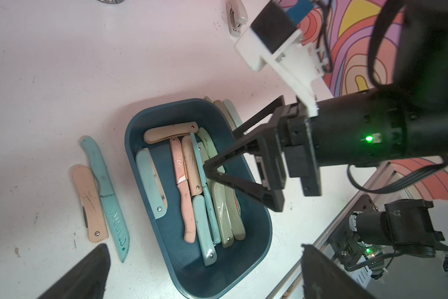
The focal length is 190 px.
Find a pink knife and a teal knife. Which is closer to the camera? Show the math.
Pink knife: at (187, 212), depth ≈ 29.4 cm
Teal knife: at (111, 205), depth ≈ 26.0 cm
Depths: 26.0 < 29.4
Closer: teal knife
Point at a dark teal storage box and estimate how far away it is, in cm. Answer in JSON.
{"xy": [202, 283], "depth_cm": 24.4}
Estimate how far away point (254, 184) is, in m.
0.178
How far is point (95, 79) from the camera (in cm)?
31.8
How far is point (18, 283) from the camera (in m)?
0.209
